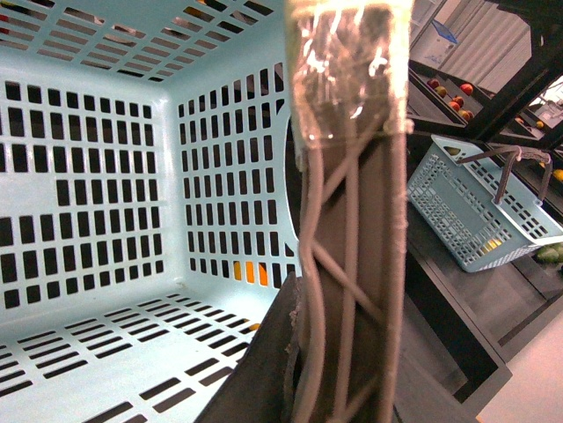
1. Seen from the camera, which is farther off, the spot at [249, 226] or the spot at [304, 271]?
spot at [249, 226]
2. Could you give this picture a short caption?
Pale blue baskets near produce shelves
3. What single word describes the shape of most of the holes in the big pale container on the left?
Rectangular
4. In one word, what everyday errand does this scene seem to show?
Shopping
